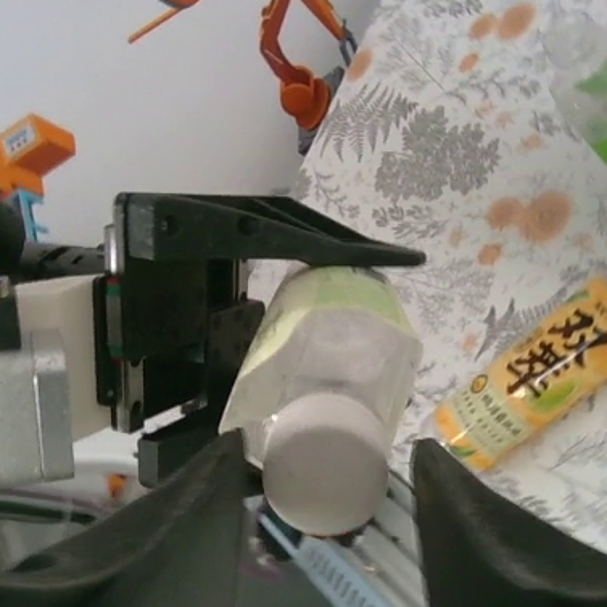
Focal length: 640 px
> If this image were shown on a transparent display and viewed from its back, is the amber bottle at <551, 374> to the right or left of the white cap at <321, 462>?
left
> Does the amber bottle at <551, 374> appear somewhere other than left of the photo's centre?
yes
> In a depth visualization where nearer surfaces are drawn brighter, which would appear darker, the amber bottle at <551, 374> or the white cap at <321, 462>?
the amber bottle
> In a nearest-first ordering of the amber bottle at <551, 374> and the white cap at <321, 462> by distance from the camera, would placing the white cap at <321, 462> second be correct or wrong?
wrong
